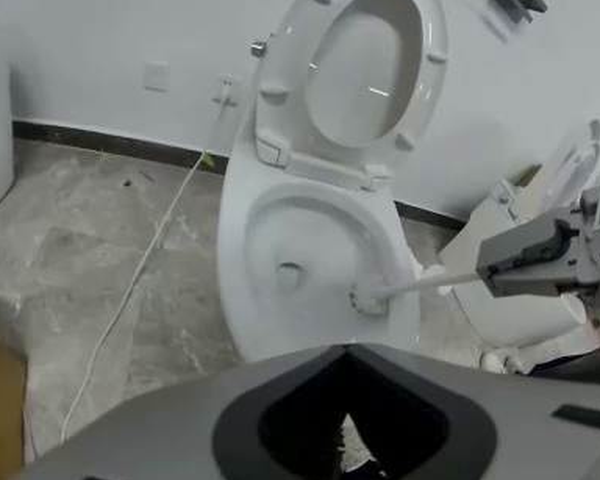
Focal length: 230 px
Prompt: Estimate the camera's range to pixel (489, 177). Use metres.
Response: Its depth is about 0.962 metres.

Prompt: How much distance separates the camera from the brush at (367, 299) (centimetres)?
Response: It's roughly 43.5 centimetres from the lens.

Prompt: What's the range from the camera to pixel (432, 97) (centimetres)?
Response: 38.8 centimetres.

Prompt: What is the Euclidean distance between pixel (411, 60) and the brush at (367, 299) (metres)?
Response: Approximately 0.483 metres.

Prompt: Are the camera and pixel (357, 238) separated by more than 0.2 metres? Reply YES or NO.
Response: YES

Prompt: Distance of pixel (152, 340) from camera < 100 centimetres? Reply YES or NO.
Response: YES

